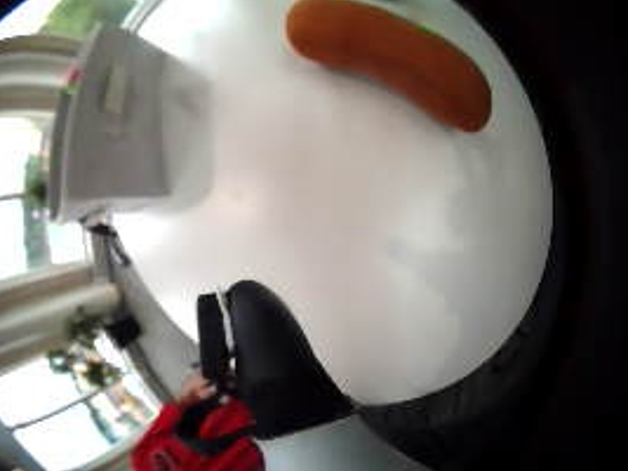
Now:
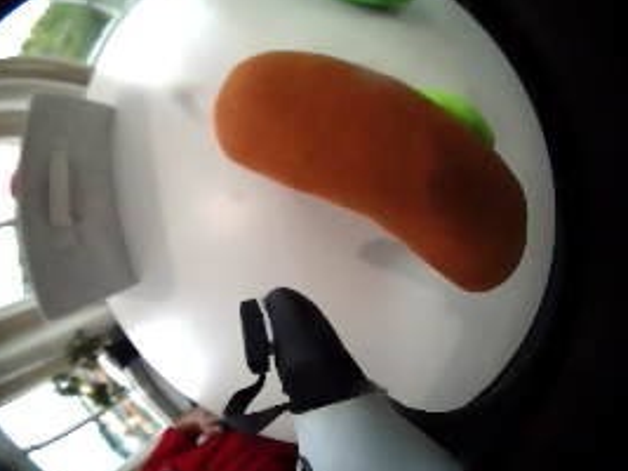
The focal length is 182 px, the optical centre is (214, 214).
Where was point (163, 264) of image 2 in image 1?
[203, 167]
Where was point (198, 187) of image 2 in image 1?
[247, 89]
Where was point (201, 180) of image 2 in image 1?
[249, 84]
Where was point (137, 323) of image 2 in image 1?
[157, 254]
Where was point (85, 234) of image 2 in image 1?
[131, 133]
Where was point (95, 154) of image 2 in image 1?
[146, 77]
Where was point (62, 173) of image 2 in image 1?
[120, 78]
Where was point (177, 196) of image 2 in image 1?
[226, 100]
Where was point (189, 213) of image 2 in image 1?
[237, 110]
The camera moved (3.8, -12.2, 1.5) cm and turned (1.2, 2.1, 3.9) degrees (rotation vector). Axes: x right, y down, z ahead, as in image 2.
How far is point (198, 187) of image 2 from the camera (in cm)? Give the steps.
Match in image 1: (247, 89)
Lens distortion: too large to triangulate
Depth by eye ≈ 18.1 cm
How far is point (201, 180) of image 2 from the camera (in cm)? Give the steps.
Match in image 1: (249, 84)
Lens distortion: too large to triangulate
Depth by eye ≈ 17.9 cm
